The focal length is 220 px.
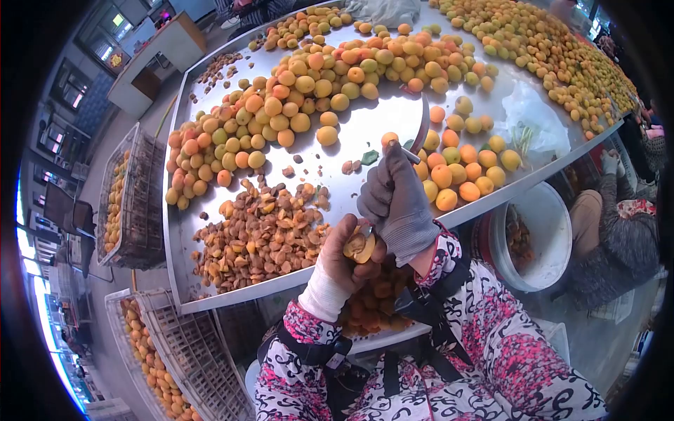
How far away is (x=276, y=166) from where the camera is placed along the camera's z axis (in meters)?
0.50

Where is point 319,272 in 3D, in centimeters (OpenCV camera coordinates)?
(-3.5, 7.4, 27.3)

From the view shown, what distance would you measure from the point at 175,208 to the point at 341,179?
519 millimetres

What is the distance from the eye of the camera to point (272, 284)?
1.241 feet

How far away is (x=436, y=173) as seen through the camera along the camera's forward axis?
1.224 feet

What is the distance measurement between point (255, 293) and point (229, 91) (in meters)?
0.69

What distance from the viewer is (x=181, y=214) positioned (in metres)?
0.51

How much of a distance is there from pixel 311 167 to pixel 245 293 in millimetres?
304

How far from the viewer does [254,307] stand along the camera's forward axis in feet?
2.56

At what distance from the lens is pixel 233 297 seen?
1.223 feet

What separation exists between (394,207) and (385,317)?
420 millimetres

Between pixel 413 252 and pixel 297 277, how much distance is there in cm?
23.1

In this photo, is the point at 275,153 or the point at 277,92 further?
the point at 275,153

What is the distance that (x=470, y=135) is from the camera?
0.44m

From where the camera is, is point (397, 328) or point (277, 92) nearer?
point (277, 92)

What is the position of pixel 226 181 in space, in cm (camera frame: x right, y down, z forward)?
(-29.7, -8.6, 47.2)

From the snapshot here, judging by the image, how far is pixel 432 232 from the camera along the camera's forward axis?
234 millimetres

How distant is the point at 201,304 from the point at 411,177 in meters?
0.49

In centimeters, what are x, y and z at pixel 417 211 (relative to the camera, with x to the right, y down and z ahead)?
(7.7, -0.4, 22.3)

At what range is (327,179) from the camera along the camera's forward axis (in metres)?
0.45
